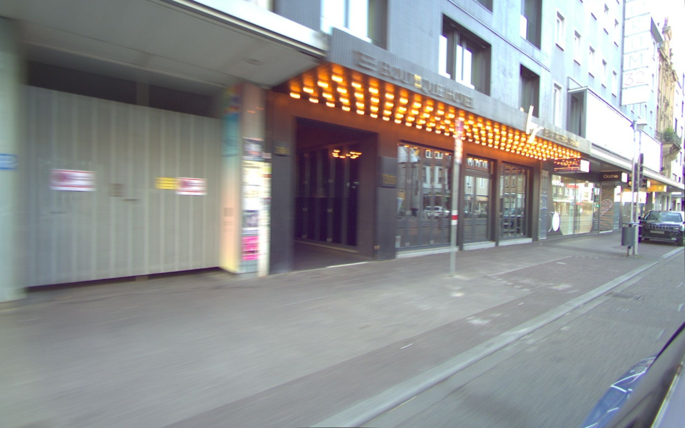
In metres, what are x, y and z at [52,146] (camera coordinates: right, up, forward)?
(-4.22, 0.90, 5.23)

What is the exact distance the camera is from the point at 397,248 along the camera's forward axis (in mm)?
9145

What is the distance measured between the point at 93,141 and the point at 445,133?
28.2 ft

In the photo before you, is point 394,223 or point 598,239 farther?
point 598,239

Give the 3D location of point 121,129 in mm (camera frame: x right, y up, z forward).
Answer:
(-3556, 1266, 5810)

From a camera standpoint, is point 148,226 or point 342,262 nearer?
point 148,226

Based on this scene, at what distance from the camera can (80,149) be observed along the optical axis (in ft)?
17.9

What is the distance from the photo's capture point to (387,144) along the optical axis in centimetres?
874

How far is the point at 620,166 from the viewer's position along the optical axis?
18288 mm

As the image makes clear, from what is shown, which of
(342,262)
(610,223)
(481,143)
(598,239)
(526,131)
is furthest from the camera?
(610,223)

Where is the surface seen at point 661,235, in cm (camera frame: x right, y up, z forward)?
(1459, -110, 1594)

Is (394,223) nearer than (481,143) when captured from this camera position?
Yes

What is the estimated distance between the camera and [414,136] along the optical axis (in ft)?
31.1

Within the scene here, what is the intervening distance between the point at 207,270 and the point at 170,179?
75.6 inches

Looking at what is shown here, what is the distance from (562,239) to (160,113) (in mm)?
16141

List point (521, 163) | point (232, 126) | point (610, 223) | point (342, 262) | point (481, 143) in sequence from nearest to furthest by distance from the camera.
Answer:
point (232, 126), point (342, 262), point (481, 143), point (521, 163), point (610, 223)

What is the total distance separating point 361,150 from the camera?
9067mm

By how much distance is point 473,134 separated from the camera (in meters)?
10.7

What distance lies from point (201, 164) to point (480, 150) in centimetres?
898

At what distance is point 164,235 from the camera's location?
6261mm

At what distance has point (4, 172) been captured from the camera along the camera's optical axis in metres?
4.31

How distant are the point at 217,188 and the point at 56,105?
8.76 feet

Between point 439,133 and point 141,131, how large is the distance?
24.7ft
